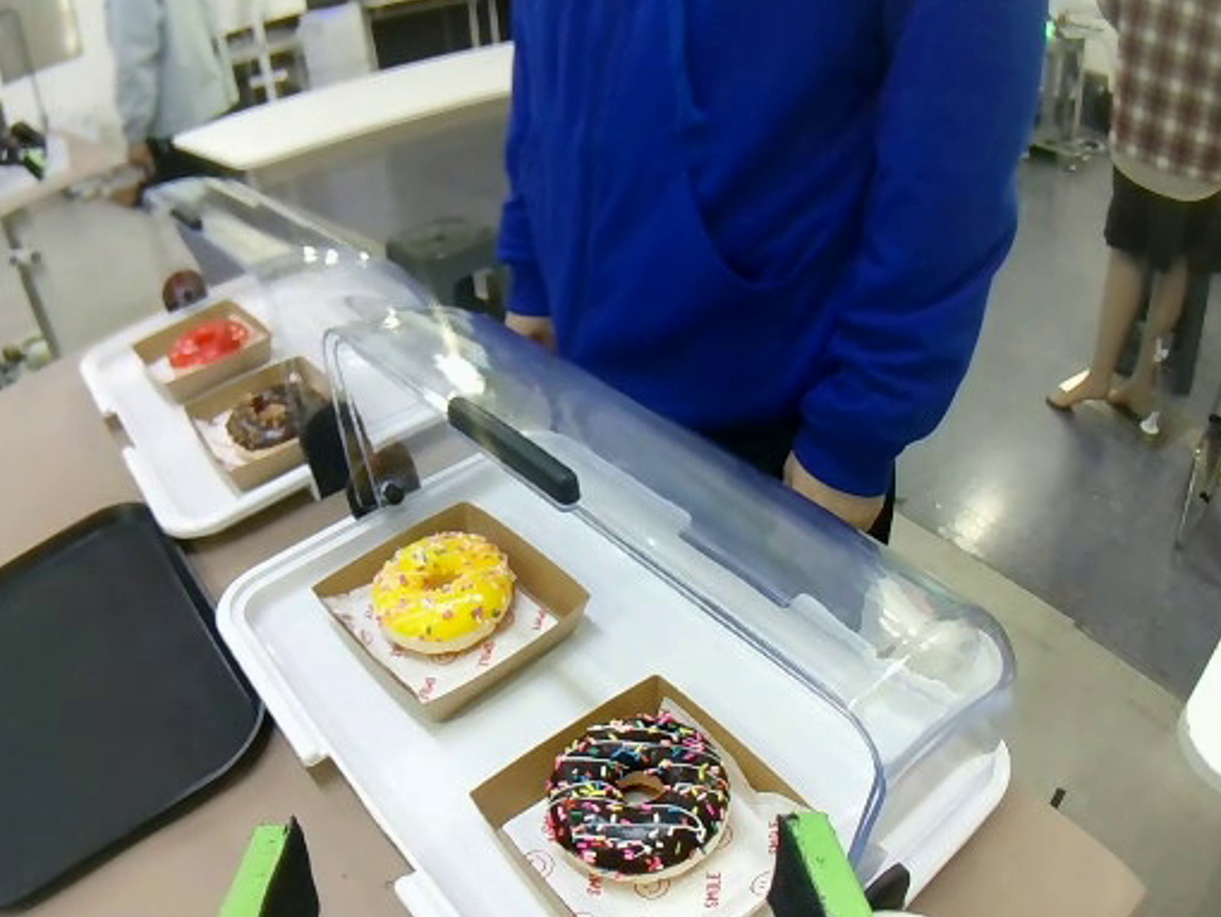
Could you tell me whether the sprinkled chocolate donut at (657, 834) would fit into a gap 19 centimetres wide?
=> Yes.
